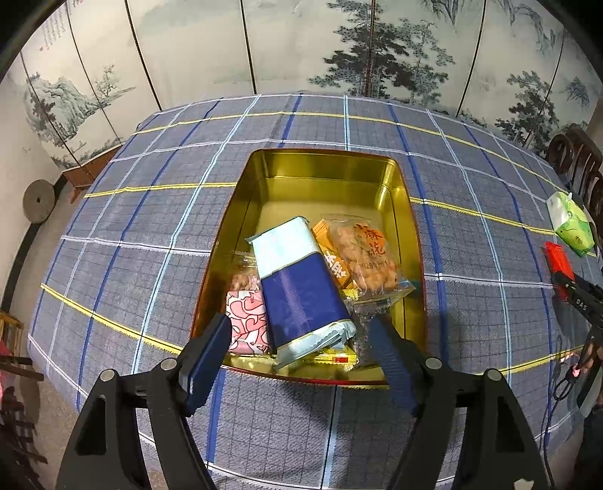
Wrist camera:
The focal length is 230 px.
Is the blue packet less wide than 120 mm?
Yes
If the robot picked up the blue packet and set it down at the gold tin near x=241, y=211, would the object move farther from the camera or closer to the camera?
Farther
To get the blue packet to the gold tin near x=241, y=211, which way does it have to go in the frame: down or up?
Up
